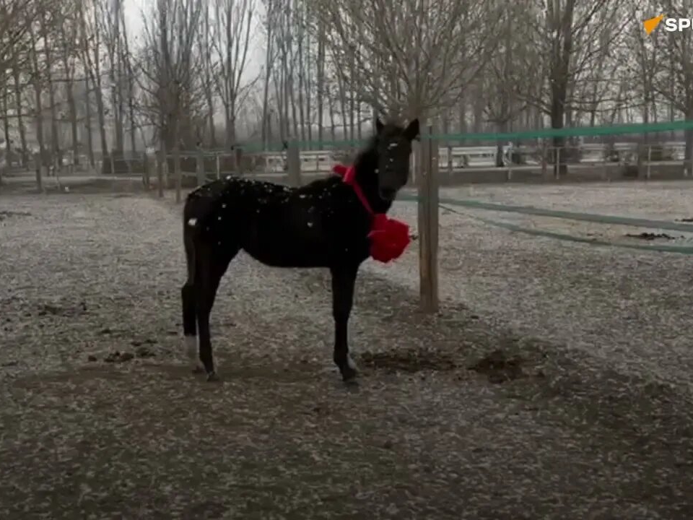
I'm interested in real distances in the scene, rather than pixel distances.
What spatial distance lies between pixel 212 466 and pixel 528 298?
4087 mm

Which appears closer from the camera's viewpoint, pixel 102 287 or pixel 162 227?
pixel 102 287

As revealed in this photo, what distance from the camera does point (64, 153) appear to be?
152 feet

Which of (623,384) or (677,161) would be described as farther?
(677,161)

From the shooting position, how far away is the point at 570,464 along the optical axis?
3179 millimetres

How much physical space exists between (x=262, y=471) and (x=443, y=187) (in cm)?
1863

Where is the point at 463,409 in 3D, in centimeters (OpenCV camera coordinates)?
(55, 70, 384)

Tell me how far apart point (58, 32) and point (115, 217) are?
14.4 m

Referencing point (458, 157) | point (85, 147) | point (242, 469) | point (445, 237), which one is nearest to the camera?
point (242, 469)

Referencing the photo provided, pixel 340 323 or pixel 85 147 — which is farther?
pixel 85 147

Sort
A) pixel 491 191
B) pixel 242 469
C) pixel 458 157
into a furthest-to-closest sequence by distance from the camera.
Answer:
pixel 458 157 > pixel 491 191 > pixel 242 469

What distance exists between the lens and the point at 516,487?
2.95m

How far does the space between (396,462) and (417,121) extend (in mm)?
1729

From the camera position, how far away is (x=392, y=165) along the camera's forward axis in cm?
394

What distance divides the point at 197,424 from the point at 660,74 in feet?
98.2

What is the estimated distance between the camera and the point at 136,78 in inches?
1405

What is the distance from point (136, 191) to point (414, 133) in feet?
70.0

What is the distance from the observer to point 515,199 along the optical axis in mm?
17858

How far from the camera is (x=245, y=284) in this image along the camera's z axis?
748 cm

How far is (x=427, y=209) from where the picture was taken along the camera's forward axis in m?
5.95

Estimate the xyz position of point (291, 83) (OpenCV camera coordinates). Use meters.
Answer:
(-2.66, -8.60, 39.10)

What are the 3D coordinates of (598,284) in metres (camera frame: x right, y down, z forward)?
(2.23, 0.21, 7.25)

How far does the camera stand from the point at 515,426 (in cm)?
361
